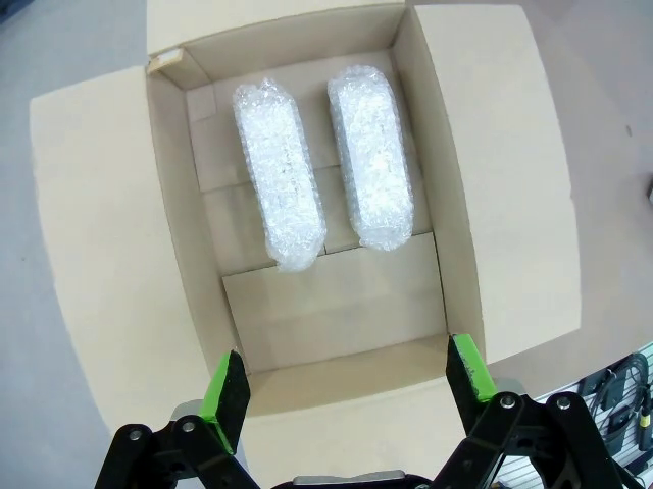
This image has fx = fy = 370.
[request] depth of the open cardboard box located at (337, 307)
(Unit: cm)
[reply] 41.4 centimetres
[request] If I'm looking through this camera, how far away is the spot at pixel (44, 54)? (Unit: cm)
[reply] 36.9 centimetres
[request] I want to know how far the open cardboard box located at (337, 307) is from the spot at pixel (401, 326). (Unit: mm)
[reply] 80 millimetres
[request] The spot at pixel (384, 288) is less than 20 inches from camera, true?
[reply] yes
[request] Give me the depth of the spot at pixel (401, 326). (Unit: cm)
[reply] 41.9 centimetres
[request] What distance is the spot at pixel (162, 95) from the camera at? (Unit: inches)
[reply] 12.5 inches
